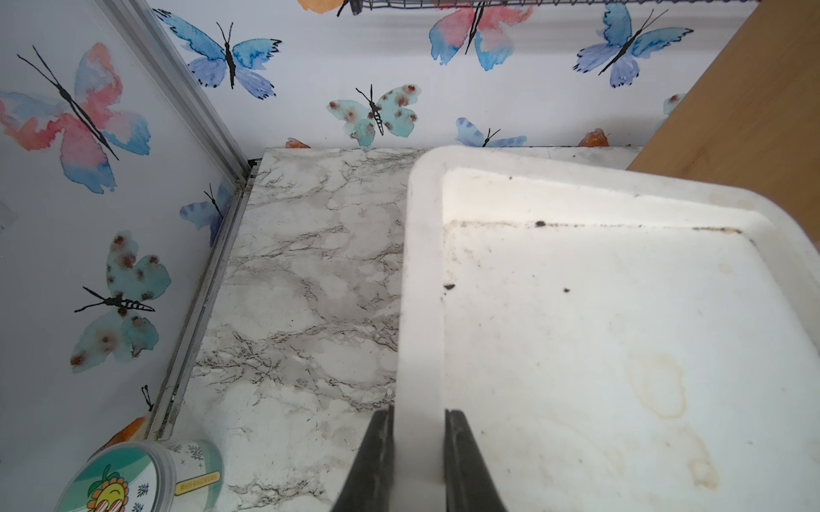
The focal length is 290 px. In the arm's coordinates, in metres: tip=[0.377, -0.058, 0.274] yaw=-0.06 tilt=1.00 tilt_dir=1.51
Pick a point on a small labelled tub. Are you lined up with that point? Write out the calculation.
Small labelled tub: at (146, 475)
Going straight down, the gripper lands at: (412, 420)
Error right in the image ~ -0.217 m
Error up in the image ~ -0.028 m
Image right, in the arm's axes = (cos(yaw), sin(yaw)) = (cos(-0.06), sin(-0.06)) = (0.998, -0.060)
Image up, in the arm's axes = (-sin(yaw), cos(yaw)) = (0.060, 0.998)
Move = error right * image right + error up * image up = -0.217 * (0.998, -0.060) + (-0.028) * (0.060, 0.998) = (-0.218, -0.015) m
New position = tip + move = (0.377, -0.058) + (-0.218, -0.015) = (0.159, -0.073) m
Distance to move = sqrt((-0.218)**2 + (-0.015)**2) = 0.219 m
Lined up (within 0.02 m)? 0.219 >= 0.02, so no
